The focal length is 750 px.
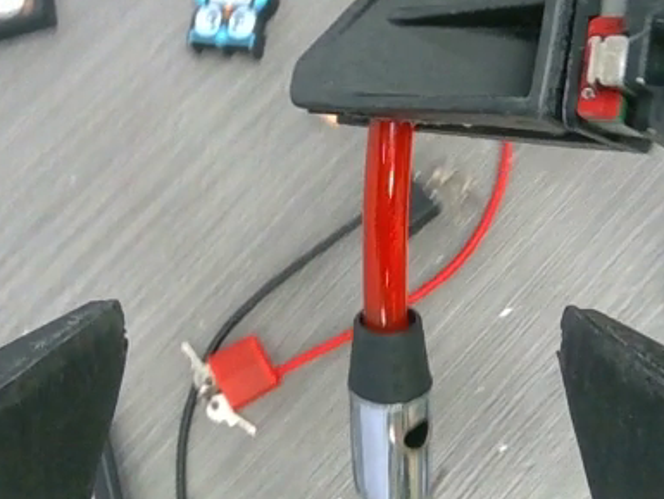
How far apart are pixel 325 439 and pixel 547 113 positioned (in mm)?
318

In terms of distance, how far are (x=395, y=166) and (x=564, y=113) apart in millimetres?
59

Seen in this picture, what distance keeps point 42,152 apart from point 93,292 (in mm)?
106

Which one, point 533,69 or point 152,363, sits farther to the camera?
point 152,363

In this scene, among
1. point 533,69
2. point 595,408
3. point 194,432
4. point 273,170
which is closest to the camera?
point 595,408

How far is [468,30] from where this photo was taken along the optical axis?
16.5 centimetres

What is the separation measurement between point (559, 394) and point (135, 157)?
30.0 cm

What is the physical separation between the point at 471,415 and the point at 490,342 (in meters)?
0.04

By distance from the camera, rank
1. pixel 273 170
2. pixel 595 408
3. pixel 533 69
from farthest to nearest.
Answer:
pixel 273 170
pixel 533 69
pixel 595 408

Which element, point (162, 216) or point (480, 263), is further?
point (162, 216)

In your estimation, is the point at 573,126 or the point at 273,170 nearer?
the point at 573,126

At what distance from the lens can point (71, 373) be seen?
12.2 centimetres

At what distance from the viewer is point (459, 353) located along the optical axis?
428mm

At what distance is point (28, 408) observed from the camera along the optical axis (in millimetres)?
106

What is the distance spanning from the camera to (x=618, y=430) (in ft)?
0.38

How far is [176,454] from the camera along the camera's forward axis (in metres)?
0.43

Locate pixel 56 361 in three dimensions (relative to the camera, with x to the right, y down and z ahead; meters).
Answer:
(-0.042, 0.017, 0.115)

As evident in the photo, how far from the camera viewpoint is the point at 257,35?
0.48 m

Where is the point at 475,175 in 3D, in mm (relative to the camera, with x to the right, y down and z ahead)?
(88, -45, 453)

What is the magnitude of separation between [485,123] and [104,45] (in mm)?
411

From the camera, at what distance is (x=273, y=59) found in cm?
49.2

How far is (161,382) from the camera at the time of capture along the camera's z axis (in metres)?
0.45

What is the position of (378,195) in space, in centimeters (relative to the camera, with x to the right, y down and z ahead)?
(1.2, -1.4, 19.6)
